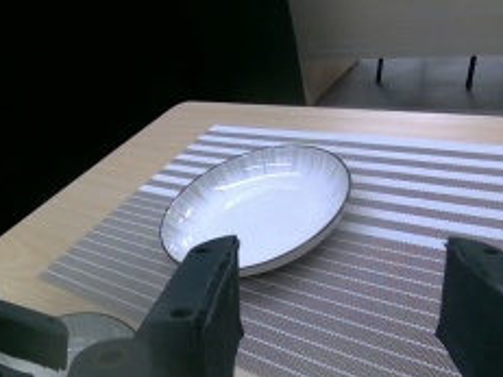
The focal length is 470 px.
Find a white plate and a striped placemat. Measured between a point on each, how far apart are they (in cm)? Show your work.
White plate: at (271, 197), depth ≈ 47.9 cm
Striped placemat: at (340, 310), depth ≈ 35.0 cm
Gap across the image ≈ 11.3 cm
Depth gap = 47.9 - 35.0 = 12.9 cm
Straight-line distance = sqrt(gap across the image^2 + depth gap^2) = sqrt(11.3^2 + 12.9^2) = 17.1 cm
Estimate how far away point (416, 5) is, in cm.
154.6
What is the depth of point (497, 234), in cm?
36.5
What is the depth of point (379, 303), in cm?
34.5
